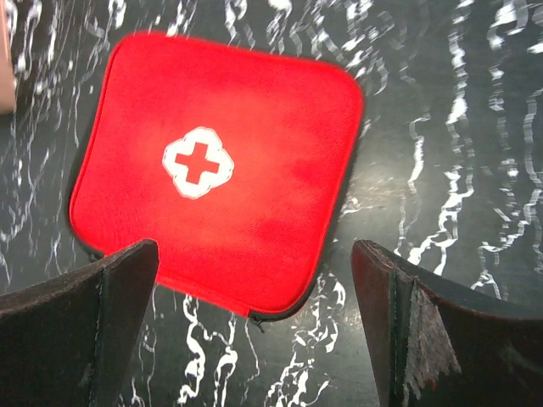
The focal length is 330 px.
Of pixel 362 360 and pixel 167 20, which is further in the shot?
pixel 167 20

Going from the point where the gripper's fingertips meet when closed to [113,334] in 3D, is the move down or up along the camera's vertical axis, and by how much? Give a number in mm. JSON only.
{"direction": "down", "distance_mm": 23}

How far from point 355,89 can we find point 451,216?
0.177 metres

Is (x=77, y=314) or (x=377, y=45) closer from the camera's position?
(x=77, y=314)

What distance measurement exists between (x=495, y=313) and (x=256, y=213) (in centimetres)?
23.3

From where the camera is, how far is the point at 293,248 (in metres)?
0.283

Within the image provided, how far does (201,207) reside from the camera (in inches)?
11.61

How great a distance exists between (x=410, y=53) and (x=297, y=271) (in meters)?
0.271

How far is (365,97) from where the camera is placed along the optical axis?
371 mm

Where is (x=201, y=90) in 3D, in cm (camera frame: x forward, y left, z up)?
(29.9, 6.3, 10.5)

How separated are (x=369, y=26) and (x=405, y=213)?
213 millimetres

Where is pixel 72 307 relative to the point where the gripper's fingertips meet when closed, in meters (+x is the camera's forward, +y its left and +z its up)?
(-0.067, 0.042, -0.008)

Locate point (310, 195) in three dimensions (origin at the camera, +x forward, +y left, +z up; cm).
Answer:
(28.3, -3.3, 0.9)

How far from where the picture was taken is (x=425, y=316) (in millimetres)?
79

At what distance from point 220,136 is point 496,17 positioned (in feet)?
1.045

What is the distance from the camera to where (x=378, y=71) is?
36.9cm

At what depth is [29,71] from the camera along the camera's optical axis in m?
0.459

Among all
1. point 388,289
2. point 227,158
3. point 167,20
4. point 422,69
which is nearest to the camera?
point 388,289

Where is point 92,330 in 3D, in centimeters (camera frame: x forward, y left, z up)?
(9.2, 5.0, -3.4)

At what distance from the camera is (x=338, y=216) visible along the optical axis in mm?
372

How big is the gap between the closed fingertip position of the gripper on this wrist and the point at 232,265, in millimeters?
150

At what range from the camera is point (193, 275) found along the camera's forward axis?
0.988ft

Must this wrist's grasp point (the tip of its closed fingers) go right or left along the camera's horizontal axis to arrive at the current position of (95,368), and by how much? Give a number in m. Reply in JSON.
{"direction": "left", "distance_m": 0.042}

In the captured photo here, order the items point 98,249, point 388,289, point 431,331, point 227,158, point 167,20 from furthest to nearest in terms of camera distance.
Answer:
1. point 167,20
2. point 98,249
3. point 227,158
4. point 388,289
5. point 431,331

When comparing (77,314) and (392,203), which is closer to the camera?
(77,314)

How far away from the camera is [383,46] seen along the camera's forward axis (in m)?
0.369

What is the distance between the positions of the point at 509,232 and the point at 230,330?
32.0 centimetres
